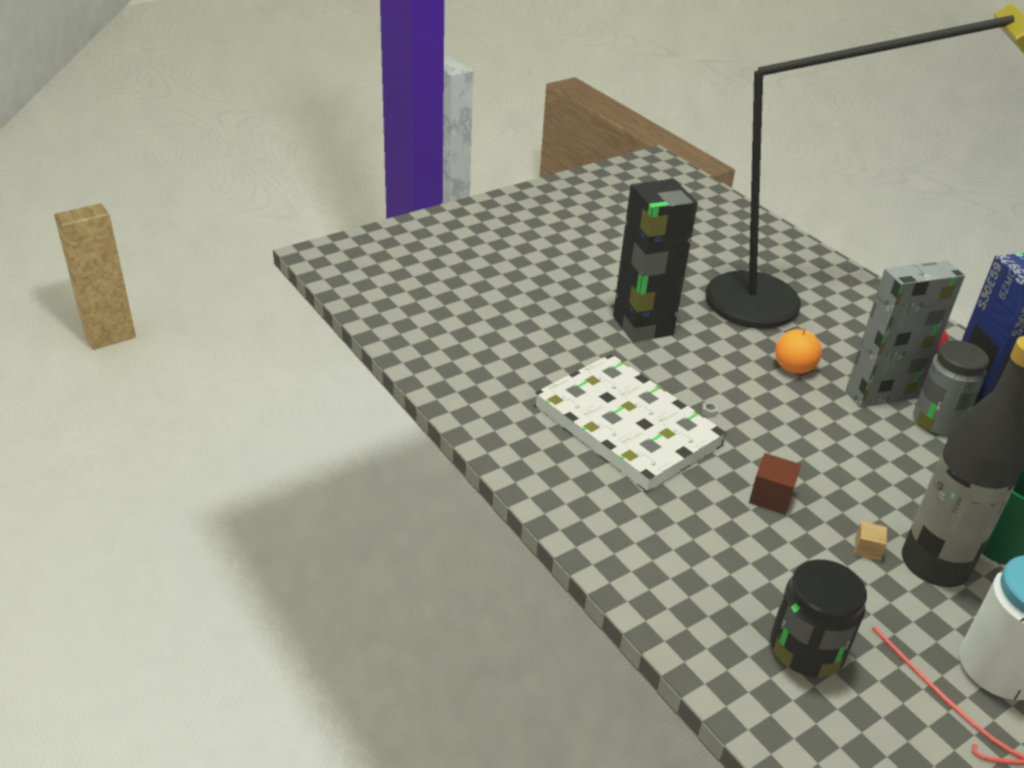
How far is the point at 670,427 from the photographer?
4.202 feet

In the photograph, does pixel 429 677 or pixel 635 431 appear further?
pixel 429 677

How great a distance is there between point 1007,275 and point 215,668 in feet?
5.00

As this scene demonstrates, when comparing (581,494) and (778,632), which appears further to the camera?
(581,494)

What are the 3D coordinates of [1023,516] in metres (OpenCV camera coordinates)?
(0.554, 0.143, 1.111)

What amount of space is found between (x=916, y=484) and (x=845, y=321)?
1.145ft

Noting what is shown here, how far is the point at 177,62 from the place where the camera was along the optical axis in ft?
14.04

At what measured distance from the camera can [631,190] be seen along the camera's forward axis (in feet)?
4.51

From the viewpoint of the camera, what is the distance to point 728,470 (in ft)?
4.12

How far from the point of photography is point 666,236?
1361mm

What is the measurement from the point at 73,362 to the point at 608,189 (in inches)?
62.55

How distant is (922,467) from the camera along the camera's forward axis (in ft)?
4.20

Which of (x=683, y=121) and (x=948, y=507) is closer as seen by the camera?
(x=948, y=507)

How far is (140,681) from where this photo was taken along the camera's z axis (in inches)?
75.84

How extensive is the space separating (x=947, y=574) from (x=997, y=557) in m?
0.09

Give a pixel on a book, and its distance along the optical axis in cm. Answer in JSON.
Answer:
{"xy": [630, 421], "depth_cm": 128.6}

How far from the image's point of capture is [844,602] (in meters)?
0.97

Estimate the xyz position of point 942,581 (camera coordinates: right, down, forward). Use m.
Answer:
(0.470, 0.216, 1.121)
